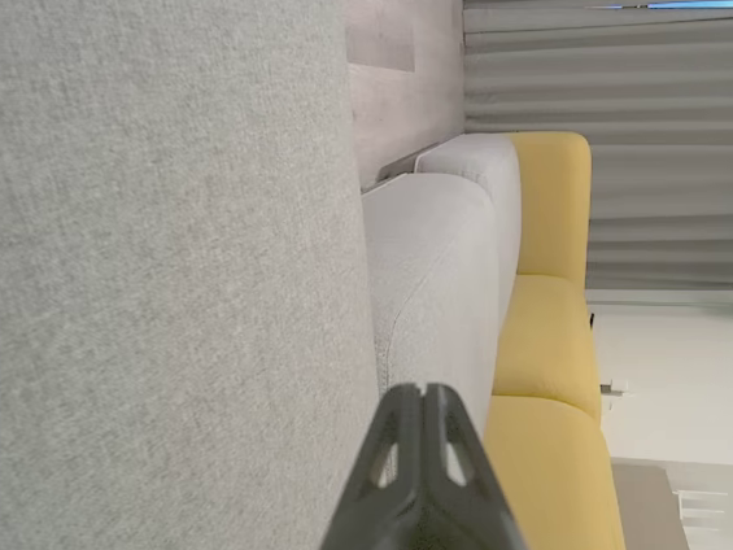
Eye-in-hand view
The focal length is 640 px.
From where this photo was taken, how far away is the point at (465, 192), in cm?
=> around 139.6 cm
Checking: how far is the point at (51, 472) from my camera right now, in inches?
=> around 5.3 in
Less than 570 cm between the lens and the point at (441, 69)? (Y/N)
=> Y
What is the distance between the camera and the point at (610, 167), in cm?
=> around 350.8 cm
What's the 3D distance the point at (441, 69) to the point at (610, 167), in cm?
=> around 124.2 cm
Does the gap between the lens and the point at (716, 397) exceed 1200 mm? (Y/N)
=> Y
